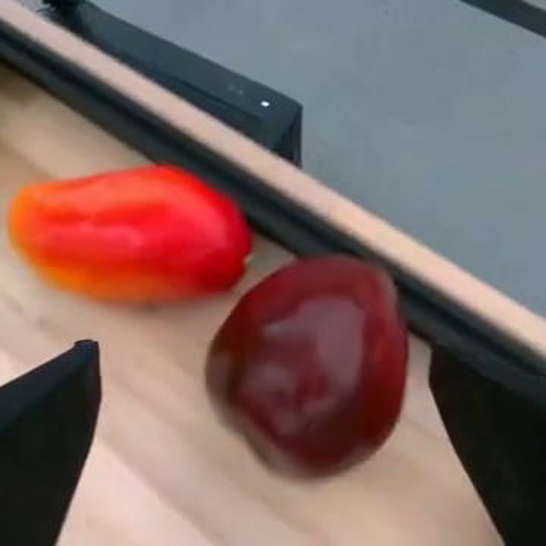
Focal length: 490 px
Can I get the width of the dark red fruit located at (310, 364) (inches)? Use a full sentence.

The breadth of the dark red fruit located at (310, 364) is about 3.1 in.

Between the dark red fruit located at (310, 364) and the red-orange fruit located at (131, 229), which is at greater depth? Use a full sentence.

Between the dark red fruit located at (310, 364) and the red-orange fruit located at (131, 229), the more distant from the lens is the red-orange fruit.

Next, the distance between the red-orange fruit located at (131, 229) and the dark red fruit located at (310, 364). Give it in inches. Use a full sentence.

The vector from the red-orange fruit located at (131, 229) to the dark red fruit located at (310, 364) has a length of 3.9 in.

